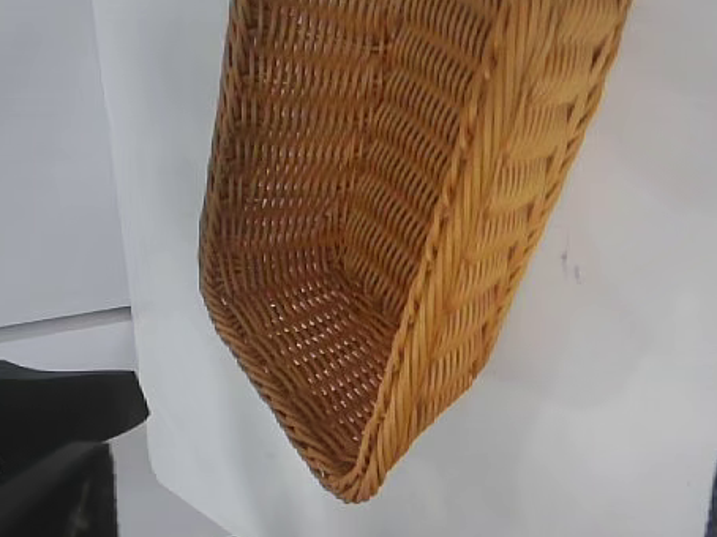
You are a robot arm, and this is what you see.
* **camera distance difference the spot at (x=507, y=381) vs the spot at (x=613, y=444):** 5.1cm
* **depth of the whole basket at (x=395, y=169):** 42.3cm
* **the spot at (x=100, y=236) distance from viewpoint:** 89.5cm
* **distance camera to the spot at (x=24, y=319):** 88.0cm
* **estimated depth of the spot at (x=515, y=458):** 39.2cm
* **depth of the spot at (x=248, y=190):** 42.4cm
